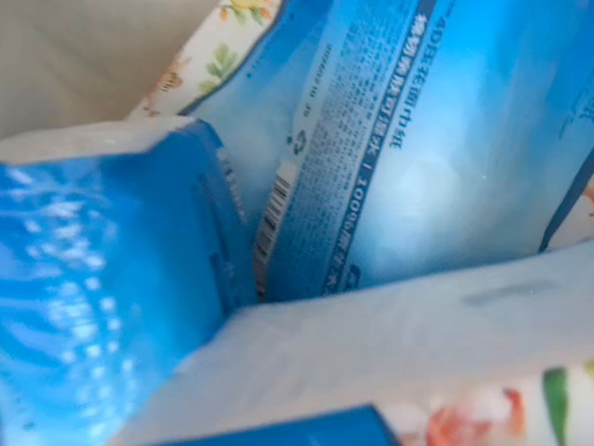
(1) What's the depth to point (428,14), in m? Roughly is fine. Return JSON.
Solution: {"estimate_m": 0.16}
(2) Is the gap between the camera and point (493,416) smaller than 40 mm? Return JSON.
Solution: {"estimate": false}
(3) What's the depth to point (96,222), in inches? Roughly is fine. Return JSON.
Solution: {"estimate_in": 5}
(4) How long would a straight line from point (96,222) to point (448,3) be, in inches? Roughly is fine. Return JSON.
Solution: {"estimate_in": 4}
